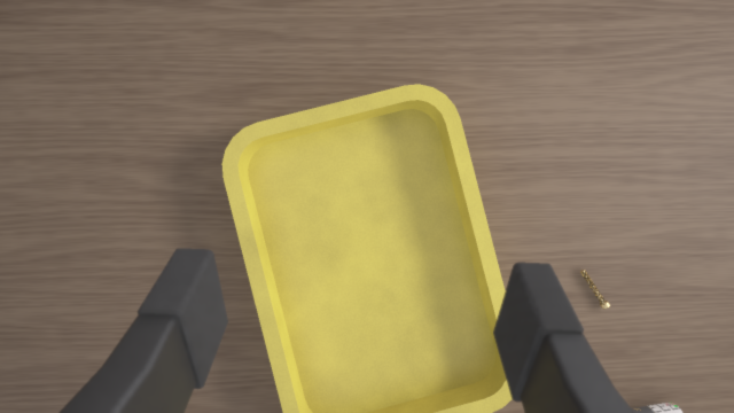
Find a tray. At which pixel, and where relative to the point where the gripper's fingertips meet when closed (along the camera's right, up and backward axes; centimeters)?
(369,256), offset (0.3, -0.8, -13.7)

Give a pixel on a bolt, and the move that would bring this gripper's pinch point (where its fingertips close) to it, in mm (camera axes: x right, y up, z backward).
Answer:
(595, 290), offset (127, -27, -139)

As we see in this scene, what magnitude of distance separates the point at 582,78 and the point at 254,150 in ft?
0.613

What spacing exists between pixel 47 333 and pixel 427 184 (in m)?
0.222

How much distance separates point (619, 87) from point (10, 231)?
346 mm

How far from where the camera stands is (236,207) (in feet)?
0.693

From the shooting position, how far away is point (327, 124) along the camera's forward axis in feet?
0.725

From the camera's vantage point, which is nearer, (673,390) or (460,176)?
(460,176)

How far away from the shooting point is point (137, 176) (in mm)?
232

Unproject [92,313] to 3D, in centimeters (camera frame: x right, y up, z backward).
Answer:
(-14.9, -5.8, -23.1)

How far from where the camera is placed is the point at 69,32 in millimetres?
232

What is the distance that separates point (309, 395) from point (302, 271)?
0.067 metres

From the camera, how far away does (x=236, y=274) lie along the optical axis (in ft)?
0.763

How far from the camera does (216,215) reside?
23.3 centimetres

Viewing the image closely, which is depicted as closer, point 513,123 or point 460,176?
point 460,176

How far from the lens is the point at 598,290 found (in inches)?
9.21

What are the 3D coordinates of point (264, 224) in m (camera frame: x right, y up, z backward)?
(-0.056, -0.010, -0.230)

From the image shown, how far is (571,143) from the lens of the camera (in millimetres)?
238
